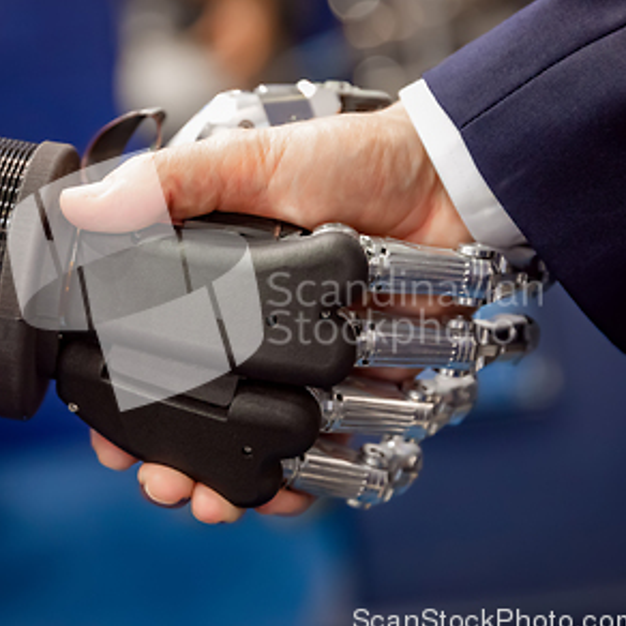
Operator: Estimate depth: the white shirt cuff at column 459, row 170. Round it.
Robot: 29 cm
Operator: what is distance of pixel column 524, row 200 to the camera
Round it.
Robot: 27 cm
Operator: Tell me the distance between the camera and pixel column 294, row 106. Round it.
Robot: 32 cm
Operator: Guess how far pixel column 301, row 209 is from the lens. Round it.
Robot: 29 cm
Operator: Give me the direct distance from the white shirt cuff at column 459, row 170 to pixel column 294, row 106. Round it.
Robot: 6 cm
